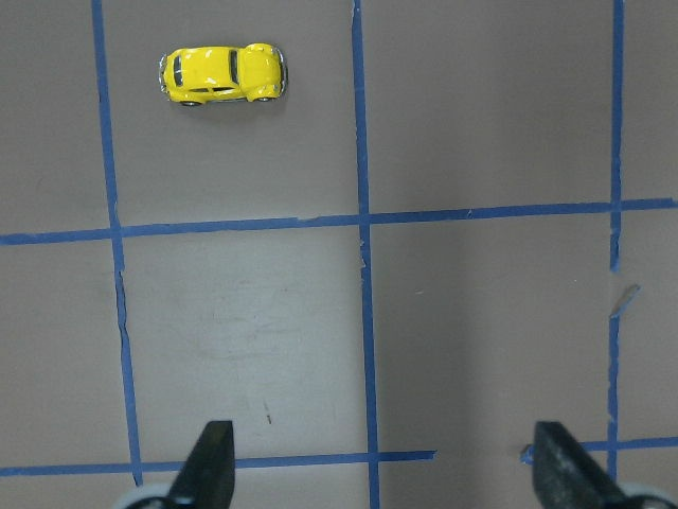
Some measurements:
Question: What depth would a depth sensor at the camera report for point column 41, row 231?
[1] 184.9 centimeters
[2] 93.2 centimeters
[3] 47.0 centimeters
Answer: 3

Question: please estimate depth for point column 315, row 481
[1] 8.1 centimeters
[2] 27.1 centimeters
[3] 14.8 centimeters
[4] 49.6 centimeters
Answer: 4

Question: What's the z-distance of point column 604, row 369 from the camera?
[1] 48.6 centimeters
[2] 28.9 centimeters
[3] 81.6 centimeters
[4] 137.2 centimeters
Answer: 1

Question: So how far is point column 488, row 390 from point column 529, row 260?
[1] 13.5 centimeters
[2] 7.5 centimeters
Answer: 1

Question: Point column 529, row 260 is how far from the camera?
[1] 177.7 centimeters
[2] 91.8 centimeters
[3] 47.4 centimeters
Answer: 3

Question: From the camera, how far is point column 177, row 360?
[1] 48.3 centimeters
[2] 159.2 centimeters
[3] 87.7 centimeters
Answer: 1

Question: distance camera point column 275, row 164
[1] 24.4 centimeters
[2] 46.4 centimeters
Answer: 2

